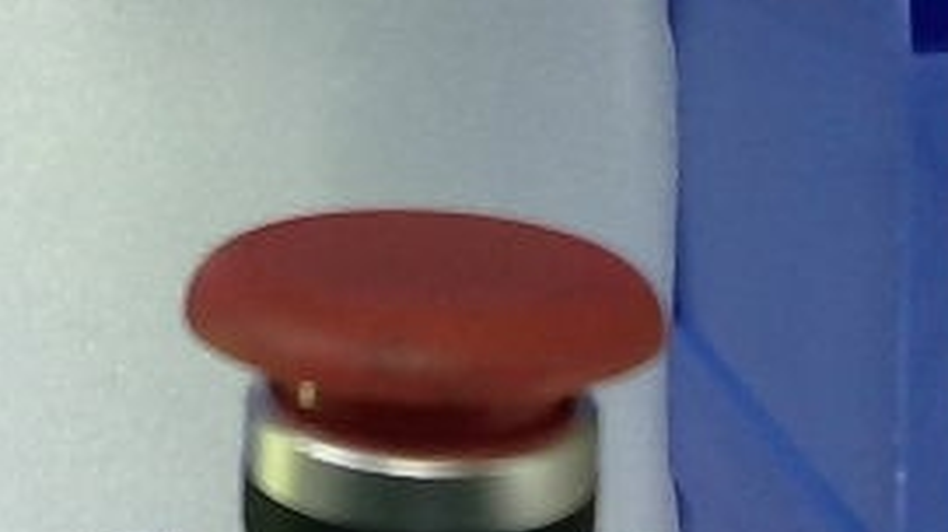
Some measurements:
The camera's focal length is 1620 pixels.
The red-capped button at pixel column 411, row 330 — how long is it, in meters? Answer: Approx. 0.043m.
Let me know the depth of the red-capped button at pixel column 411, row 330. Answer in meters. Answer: Approx. 0.144m.
